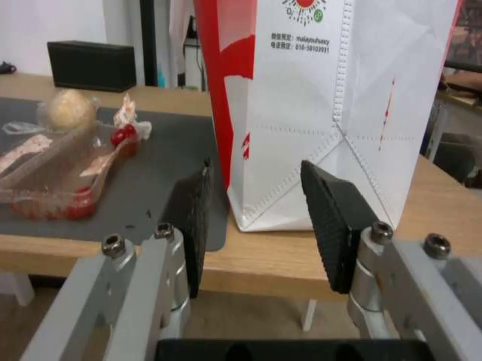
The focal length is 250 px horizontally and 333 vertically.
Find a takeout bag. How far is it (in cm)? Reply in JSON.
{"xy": [321, 101], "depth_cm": 25.6}
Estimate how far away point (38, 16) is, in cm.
79.1
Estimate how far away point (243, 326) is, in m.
1.097
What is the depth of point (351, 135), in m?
0.265
